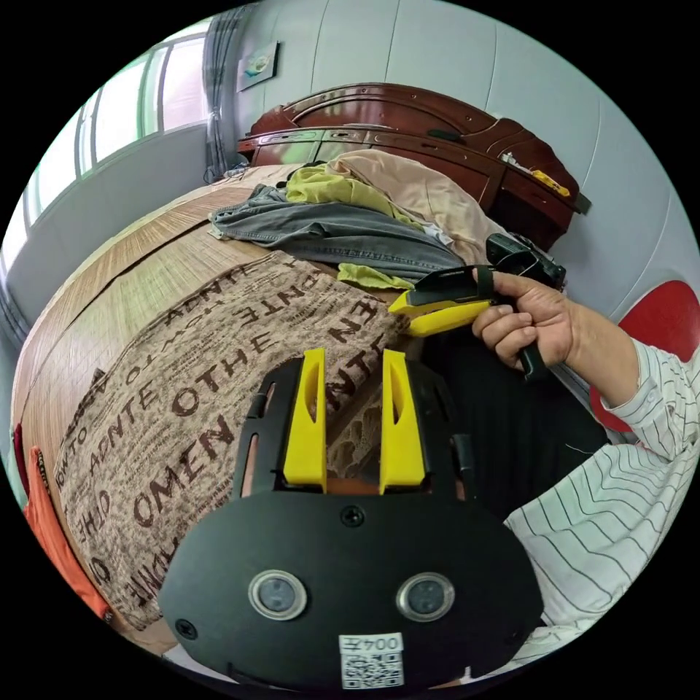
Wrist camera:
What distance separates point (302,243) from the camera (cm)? 42.0
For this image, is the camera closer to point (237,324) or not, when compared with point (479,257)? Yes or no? Yes
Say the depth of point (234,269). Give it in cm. 36.5
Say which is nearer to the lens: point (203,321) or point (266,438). point (266,438)
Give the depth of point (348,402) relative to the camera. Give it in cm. 24.5
